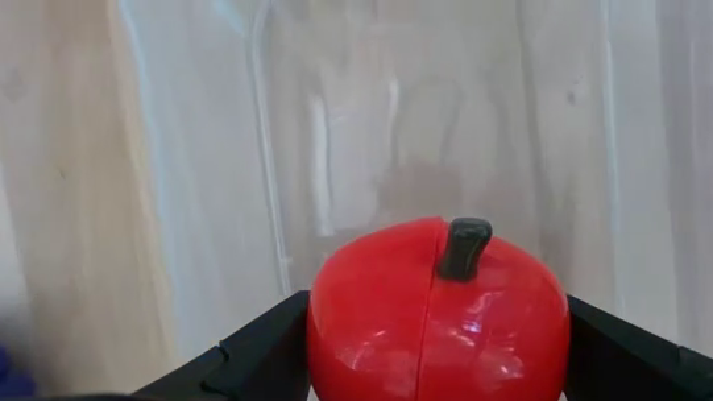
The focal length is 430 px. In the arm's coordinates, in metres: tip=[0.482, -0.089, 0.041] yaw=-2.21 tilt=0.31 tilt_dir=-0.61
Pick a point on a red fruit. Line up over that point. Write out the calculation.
Red fruit: at (440, 325)
Going straight down, the gripper lands at: (440, 315)
Offset right in the picture ≈ -0.002 m
Offset up in the picture ≈ 0.005 m (as if seen from straight overhead; perspective puts the point's pixel below the landing spot)
Picture right, in the arm's axes = (cos(yaw), sin(yaw)) = (cos(-2.21), sin(-2.21)) = (-0.597, -0.803)
Picture up, in the arm's axes = (-sin(yaw), cos(yaw)) = (0.803, -0.597)
Move = offset right * picture right + offset up * picture up = -0.002 * (-0.597, -0.803) + 0.005 * (0.803, -0.597) = (0.005, -0.001) m
Goal = tip + move = (0.482, -0.089) + (0.005, -0.001) = (0.487, -0.090) m
Length of the move = sqrt(0.005^2 + (-0.001)^2) = 0.005 m
Lined up before the move (within 0.02 m)? 0.005 < 0.02, so yes
